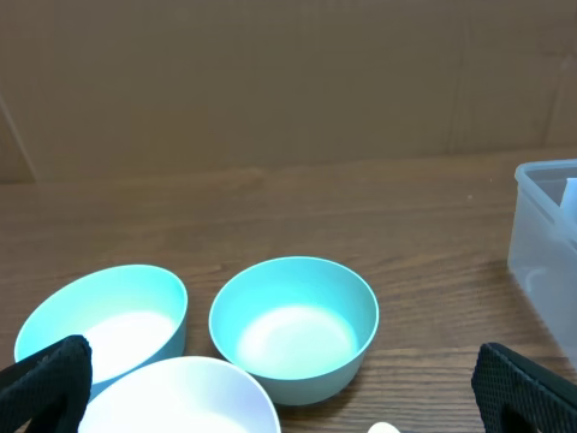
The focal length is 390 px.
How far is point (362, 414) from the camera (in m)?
0.255
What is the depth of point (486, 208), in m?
0.460
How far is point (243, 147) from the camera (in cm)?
60.0
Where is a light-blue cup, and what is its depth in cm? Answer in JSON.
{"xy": [293, 312], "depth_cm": 33.2}
